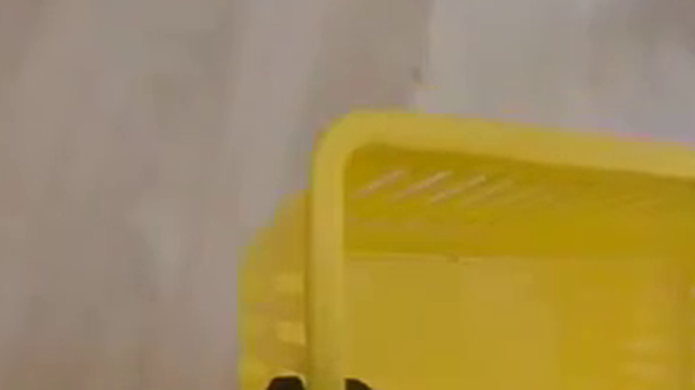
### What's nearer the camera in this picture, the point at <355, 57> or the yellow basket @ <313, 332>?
The yellow basket @ <313, 332>

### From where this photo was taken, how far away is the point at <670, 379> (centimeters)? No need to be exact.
20 centimeters

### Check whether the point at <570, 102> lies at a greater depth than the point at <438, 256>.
Yes

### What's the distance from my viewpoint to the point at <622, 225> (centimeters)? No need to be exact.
16 centimeters

